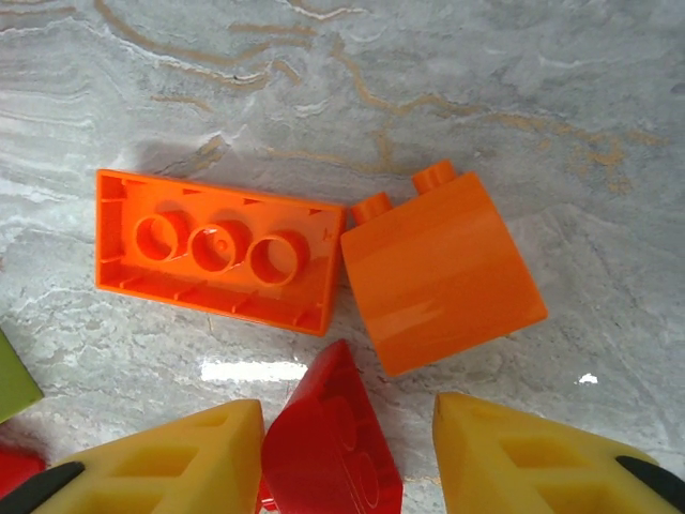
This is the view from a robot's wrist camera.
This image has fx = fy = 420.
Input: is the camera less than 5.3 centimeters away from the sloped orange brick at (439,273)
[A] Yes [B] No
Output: B
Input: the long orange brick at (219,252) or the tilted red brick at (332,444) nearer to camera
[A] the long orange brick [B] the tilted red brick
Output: B
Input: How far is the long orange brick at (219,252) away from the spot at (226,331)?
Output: 2.6 centimeters.
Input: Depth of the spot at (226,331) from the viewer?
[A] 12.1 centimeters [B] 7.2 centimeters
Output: A
